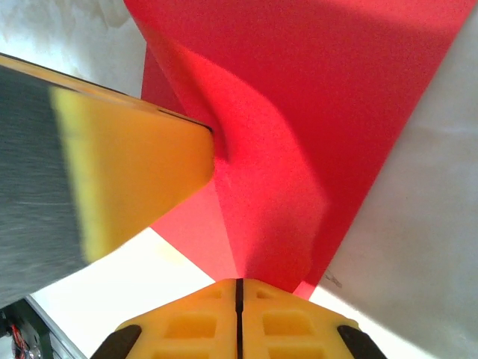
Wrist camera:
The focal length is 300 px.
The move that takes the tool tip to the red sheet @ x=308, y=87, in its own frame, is 1.9 centimeters right, 6.0 centimeters up and 1.8 centimeters forward.
